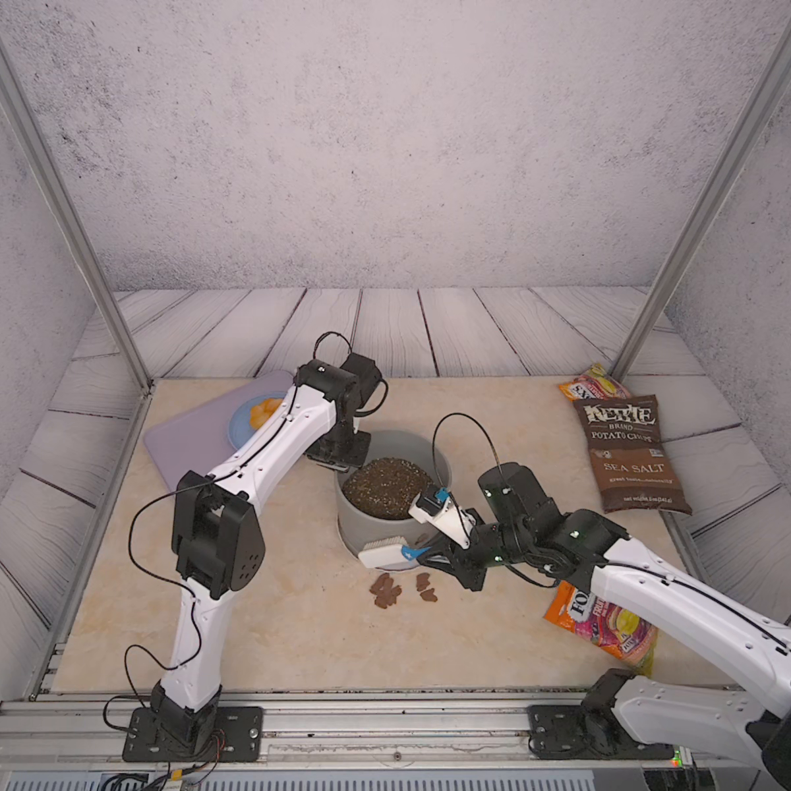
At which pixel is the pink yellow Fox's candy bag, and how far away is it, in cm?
(617, 632), 81.7 cm
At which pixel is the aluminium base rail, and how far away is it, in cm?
(554, 730), 74.3 cm
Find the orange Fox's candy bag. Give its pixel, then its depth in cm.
(596, 385), 117.7 cm
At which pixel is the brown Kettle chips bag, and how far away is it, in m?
(631, 468), 1.034 m
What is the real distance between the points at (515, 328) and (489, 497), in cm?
65.4
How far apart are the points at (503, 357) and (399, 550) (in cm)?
64.8
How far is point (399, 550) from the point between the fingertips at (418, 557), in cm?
3.4
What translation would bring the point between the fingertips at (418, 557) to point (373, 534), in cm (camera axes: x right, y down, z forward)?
-6.6, -2.4, 5.0
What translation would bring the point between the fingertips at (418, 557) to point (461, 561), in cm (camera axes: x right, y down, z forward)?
4.4, -2.2, -9.7
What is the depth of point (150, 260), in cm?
102.9
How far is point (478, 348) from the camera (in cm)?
120.2
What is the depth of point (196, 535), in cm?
56.6
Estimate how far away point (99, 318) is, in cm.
108.1
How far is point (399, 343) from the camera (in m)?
1.189
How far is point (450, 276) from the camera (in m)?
1.054
